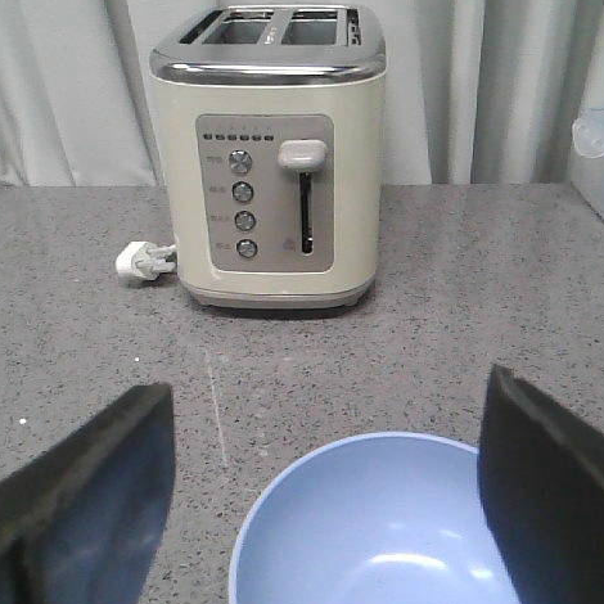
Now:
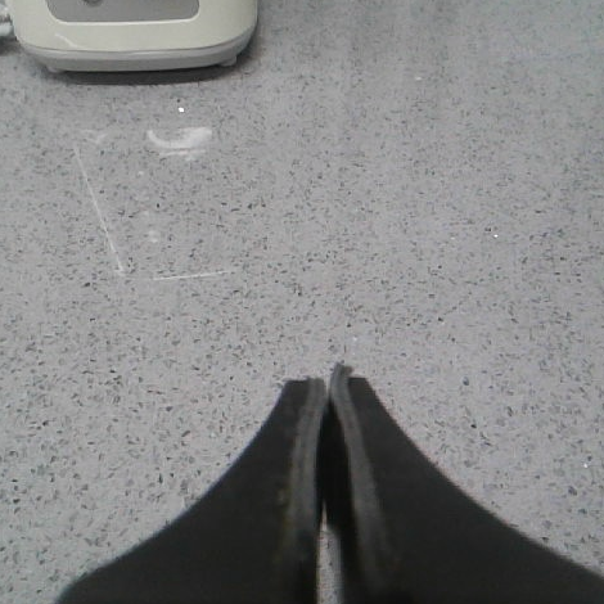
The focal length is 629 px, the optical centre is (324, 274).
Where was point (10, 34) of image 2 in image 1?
[172, 271]
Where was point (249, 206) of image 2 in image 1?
hidden
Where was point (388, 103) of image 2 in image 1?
[495, 349]
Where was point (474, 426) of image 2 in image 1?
out of view
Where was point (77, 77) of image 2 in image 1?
[222, 311]
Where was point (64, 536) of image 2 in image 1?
out of view
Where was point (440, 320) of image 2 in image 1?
hidden
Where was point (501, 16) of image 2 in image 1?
[600, 269]
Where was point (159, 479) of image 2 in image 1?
out of view
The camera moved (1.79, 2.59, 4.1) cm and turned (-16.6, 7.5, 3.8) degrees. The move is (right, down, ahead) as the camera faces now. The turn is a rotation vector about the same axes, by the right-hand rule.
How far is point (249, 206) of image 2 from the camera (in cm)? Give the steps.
Match in image 1: hidden, so can't triangulate
Depth by eye ≈ 32.8 cm
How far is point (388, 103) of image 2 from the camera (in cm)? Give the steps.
Match in image 1: (495, 349)
Lens distortion: small
With the camera's turn undone = (495, 349) rotated by (16.6, -7.5, -3.8) degrees = (408, 157)
Disparity in y = 157 − 103 = 54 px
Pixels from centre = 157 − 274 = -117 px
Depth = (focal length × move down − pixels from centre × move ahead) / disparity = (629 × 2.59 − (-117) × 4.1) / 54 = (1629.11 − (-479.7)) / 54 = 2108.81 / 54 = 39.1 cm
